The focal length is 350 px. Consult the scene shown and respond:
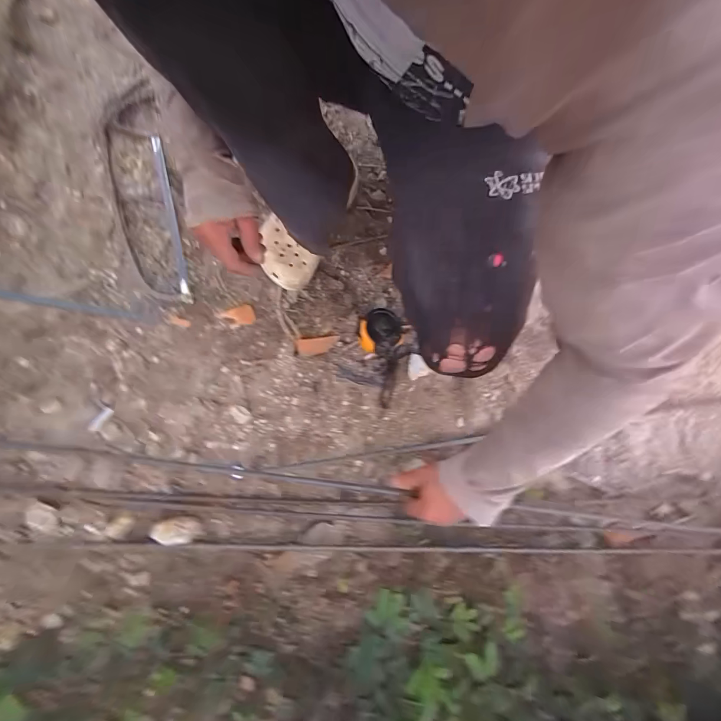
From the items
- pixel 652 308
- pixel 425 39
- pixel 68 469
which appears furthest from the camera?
pixel 68 469

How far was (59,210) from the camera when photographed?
1.788 ft

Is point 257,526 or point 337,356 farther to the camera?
point 337,356

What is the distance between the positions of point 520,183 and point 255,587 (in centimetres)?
62.5

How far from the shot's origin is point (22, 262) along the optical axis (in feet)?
1.709

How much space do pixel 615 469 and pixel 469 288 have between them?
60.9cm

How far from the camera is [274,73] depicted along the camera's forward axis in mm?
345

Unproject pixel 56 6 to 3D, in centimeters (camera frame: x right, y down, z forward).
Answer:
(-50.7, -59.1, 58.5)

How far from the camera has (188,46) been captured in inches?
11.69

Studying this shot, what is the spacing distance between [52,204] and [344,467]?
617 mm

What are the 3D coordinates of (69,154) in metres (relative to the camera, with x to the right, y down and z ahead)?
(-0.458, -0.324, 0.552)

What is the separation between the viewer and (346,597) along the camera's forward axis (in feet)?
1.730

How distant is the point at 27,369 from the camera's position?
0.478 metres

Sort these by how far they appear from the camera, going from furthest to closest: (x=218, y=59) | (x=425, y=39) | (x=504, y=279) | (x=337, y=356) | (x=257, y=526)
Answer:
(x=337, y=356)
(x=257, y=526)
(x=504, y=279)
(x=218, y=59)
(x=425, y=39)

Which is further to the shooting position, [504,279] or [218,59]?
[504,279]

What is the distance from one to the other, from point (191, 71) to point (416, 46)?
0.685 feet

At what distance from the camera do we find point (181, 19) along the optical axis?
288 millimetres

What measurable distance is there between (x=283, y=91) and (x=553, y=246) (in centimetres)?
30.8

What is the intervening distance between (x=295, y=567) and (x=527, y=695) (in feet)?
1.147

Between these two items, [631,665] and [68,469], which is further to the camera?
[631,665]

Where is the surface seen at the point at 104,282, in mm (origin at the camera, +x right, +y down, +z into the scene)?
(-393, -119, 538)

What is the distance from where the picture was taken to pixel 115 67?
610mm

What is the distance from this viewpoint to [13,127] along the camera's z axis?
537 millimetres
